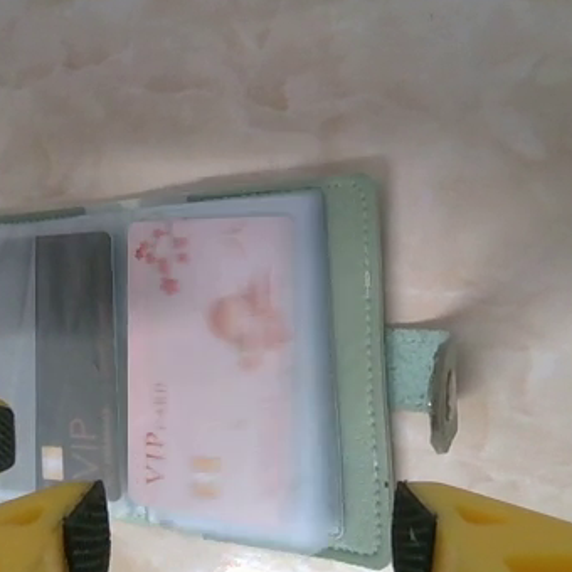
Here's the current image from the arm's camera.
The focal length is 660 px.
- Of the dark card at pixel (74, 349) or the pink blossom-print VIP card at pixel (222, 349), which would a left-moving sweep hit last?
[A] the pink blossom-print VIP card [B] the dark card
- B
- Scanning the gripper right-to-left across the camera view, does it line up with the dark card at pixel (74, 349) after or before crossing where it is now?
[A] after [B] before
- A
